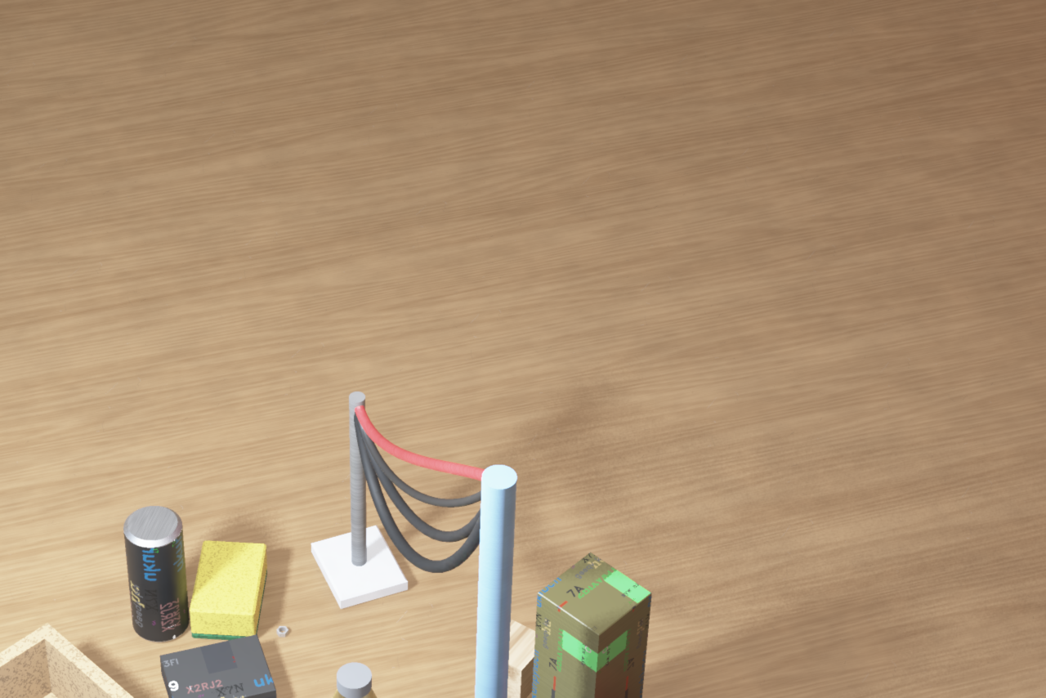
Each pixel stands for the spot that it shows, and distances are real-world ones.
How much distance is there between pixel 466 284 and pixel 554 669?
672 mm

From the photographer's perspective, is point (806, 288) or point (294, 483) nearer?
point (294, 483)

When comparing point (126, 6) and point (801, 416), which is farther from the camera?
point (126, 6)

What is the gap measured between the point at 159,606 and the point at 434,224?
685 mm

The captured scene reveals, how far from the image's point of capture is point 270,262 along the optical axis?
9.414 feet

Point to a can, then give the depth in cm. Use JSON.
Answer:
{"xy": [157, 573], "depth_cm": 237.9}

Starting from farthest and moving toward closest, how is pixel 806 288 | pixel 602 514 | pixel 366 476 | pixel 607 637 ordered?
1. pixel 806 288
2. pixel 602 514
3. pixel 366 476
4. pixel 607 637

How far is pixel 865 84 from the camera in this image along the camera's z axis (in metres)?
3.161

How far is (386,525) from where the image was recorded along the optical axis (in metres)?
2.370

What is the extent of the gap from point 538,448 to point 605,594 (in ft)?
1.414

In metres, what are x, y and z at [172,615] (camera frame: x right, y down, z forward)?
(-0.324, 0.247, 2.422)

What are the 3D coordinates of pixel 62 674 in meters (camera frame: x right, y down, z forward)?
(-0.413, 0.292, 2.352)

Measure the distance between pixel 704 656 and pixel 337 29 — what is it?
1094 mm

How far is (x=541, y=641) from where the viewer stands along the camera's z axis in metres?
2.280

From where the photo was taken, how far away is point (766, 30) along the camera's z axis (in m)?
3.241

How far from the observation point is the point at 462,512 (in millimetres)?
2588

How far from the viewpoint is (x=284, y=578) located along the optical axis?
98.90 inches

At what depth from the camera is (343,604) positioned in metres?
2.479
